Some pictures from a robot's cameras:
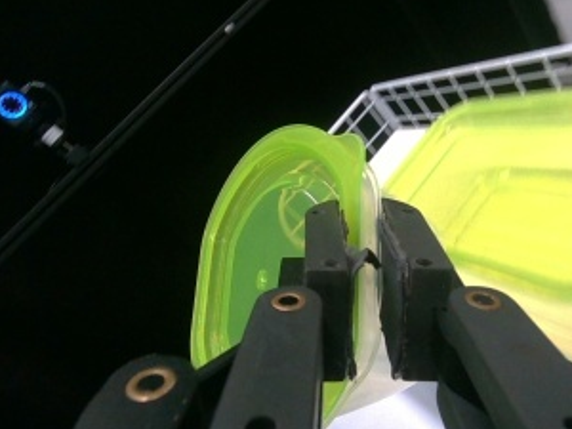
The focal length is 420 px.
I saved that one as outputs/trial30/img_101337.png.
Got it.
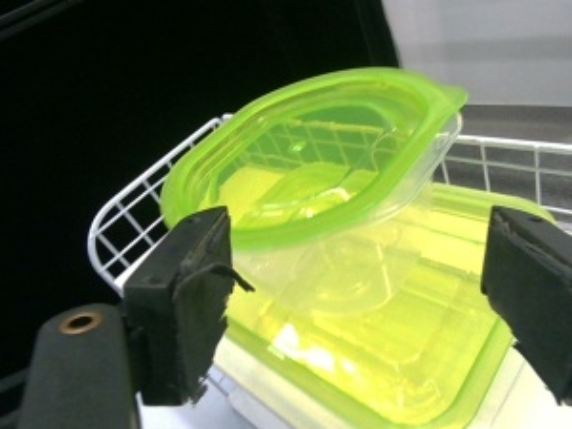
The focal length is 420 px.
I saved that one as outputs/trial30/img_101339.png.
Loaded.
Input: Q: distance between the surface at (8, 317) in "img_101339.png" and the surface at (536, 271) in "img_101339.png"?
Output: 126.7cm
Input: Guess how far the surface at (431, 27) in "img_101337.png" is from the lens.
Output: 130.1cm
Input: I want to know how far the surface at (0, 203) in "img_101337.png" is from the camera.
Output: 103.7cm
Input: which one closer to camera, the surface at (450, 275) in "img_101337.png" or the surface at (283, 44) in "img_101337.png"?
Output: The surface at (450, 275) in "img_101337.png"
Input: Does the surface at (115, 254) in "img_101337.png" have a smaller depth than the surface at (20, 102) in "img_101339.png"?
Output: No
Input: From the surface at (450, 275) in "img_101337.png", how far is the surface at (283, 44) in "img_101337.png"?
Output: 120.9cm
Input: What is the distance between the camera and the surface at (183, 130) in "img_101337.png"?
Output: 114.5cm
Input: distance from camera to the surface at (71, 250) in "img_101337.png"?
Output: 110.8cm
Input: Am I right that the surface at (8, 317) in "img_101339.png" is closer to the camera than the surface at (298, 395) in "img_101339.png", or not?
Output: No
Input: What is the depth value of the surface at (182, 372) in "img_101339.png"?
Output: 7.5cm
